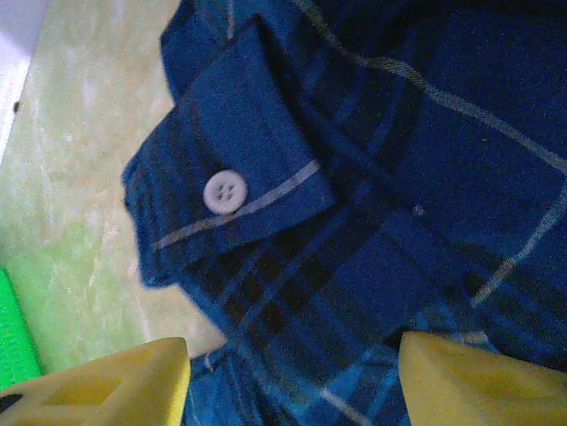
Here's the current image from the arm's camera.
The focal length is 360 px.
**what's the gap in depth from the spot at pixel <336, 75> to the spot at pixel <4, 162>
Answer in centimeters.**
29.3cm

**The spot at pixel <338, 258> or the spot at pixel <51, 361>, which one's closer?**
the spot at pixel <338, 258>

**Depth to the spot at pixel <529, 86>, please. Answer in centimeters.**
8.4cm

